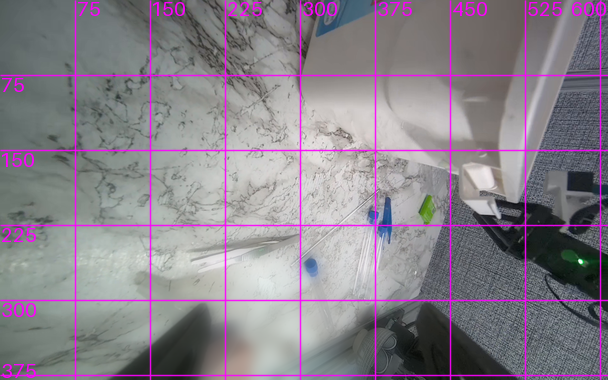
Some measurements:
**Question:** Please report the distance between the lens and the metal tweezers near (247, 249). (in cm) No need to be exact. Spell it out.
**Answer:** Twenty-one centimetres.

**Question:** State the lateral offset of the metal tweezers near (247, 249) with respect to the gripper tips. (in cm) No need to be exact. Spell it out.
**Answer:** Left six centimetres.

